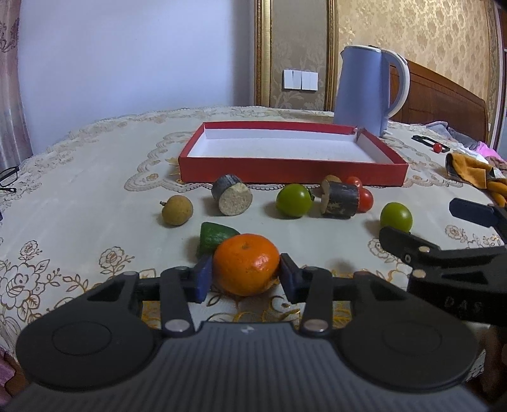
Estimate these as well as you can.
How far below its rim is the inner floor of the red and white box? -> 3.1 cm
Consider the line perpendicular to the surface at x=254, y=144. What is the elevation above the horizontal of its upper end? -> 89 deg
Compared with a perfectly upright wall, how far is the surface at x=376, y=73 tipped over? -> 5 deg
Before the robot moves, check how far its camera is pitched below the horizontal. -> 33 deg
